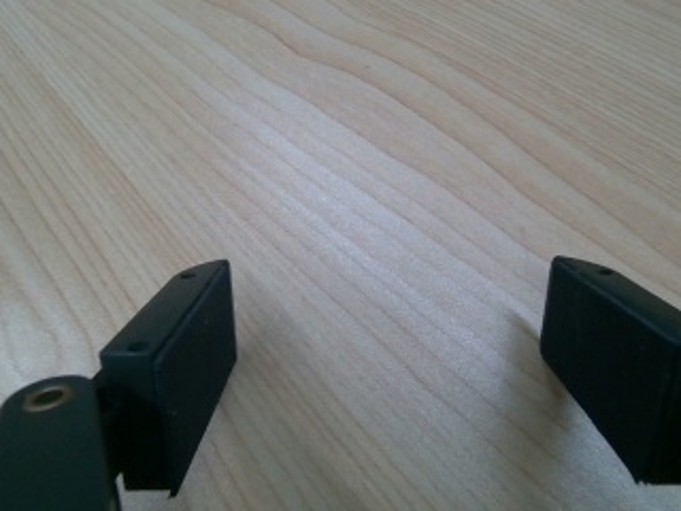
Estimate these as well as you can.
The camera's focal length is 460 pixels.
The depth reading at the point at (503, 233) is 0.119m.
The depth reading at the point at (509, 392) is 0.099m.
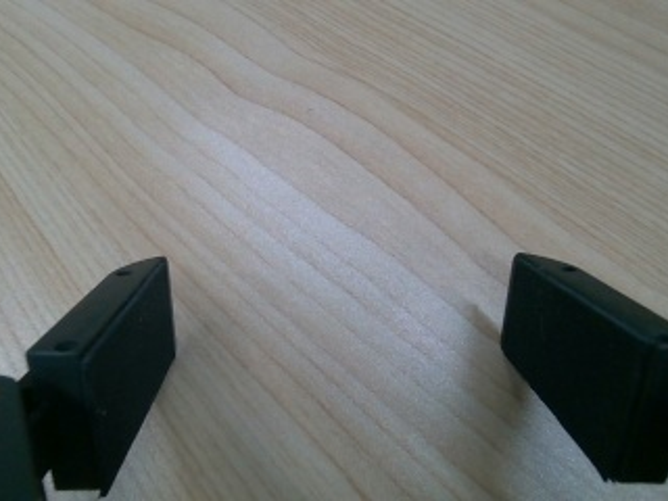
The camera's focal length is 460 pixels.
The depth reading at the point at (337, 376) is 0.100m.
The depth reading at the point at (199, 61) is 0.147m.
